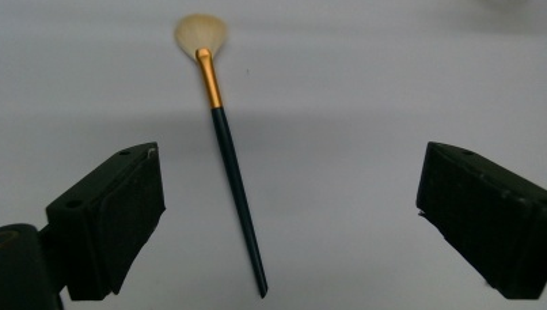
**Which is nearer to the camera, would you say: point <257, 99> or point <519, 303>?**
Looks like point <257, 99>.

**Any idea how far point <485, 208> is from point <87, 197>? [cm]**
Straight line: 9.3 cm.

**In three-dimensional space, how far apart are point <48, 87> and point <257, 99>? [cm]**
That's roughly 11.0 cm.

**depth of point <48, 87>
[cm]**
Depth: 14.9 cm.

**Who is nearer to the camera, point <147, 259> or point <416, 220>?**
The nearer one is point <147, 259>.

**At what distance from the camera does point <485, 208> appear? [cm]**
Looks like 7.3 cm.

**So how far away from us is point <87, 197> in this picture? [cm]**
Depth: 6.3 cm.

